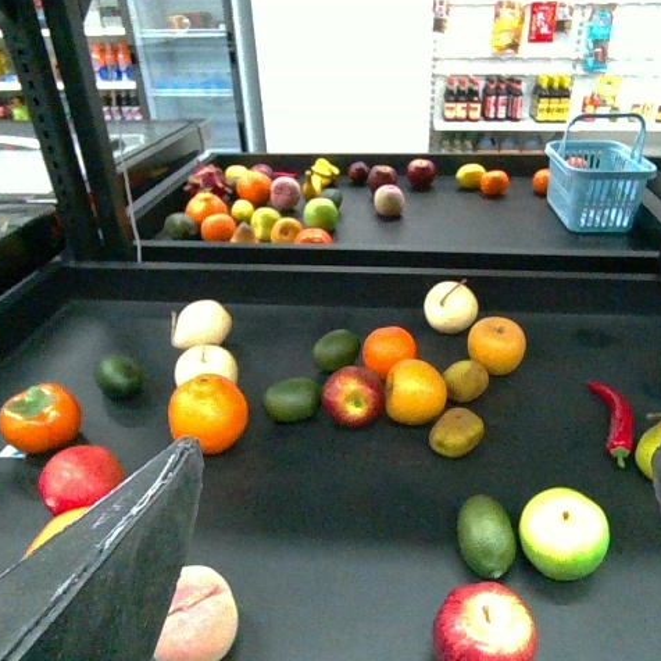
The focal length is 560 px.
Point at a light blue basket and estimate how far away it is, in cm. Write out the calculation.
Position in the image: (595, 199)
Edge pixels: (550, 173), (656, 173)
Apparent size = 656 - 550 = 106 px
Physical size: about 26.5 cm
Distance from the camera = focal length * physical size / apparent size = 560 * 26.5 / 106 = 140.0 cm
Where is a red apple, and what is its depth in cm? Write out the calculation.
Position in the image: (483, 622)
Edge pixels: (435, 621), (533, 621)
Apparent size = 533 - 435 = 98 px
Physical size: about 7.7 cm
Distance from the camera = focal length * physical size / apparent size = 560 * 7.7 / 98 = 44.0 cm
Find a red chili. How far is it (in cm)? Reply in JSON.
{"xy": [620, 442], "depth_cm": 66.1}
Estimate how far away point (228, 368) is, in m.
0.745
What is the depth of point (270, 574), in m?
0.541
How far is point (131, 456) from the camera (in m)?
0.678
